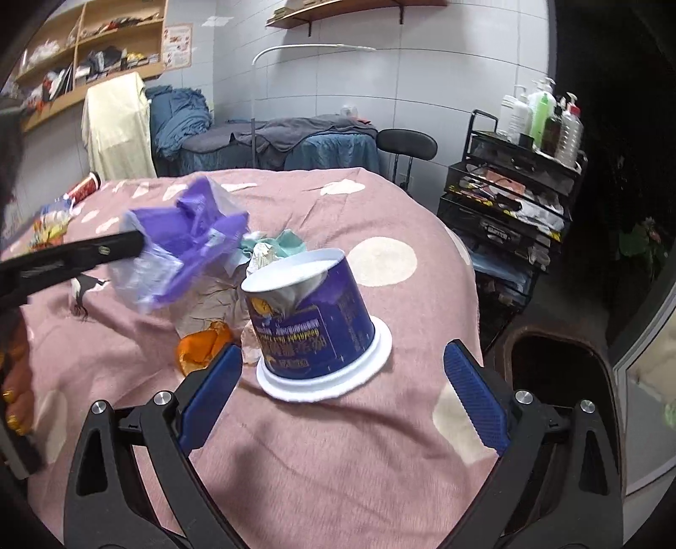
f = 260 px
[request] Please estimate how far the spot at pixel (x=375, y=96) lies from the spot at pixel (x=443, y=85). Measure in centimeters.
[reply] 40.0 centimeters.
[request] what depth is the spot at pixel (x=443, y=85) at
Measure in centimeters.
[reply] 92.0 centimeters.
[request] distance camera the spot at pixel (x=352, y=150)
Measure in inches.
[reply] 41.0 inches.
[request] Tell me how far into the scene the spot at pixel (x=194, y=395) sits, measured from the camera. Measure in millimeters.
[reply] 69 millimeters.
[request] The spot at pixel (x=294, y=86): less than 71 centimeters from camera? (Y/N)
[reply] N.
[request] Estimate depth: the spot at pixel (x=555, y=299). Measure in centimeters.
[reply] 131.4 centimeters.
